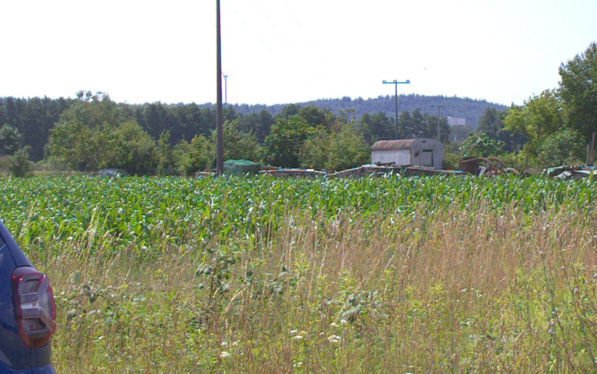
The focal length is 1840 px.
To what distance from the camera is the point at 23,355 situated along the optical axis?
5.98 metres

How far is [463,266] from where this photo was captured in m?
14.6

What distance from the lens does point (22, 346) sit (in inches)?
232

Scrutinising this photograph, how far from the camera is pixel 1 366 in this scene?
5.75 meters

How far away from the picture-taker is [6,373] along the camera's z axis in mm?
5846

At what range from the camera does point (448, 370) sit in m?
7.76
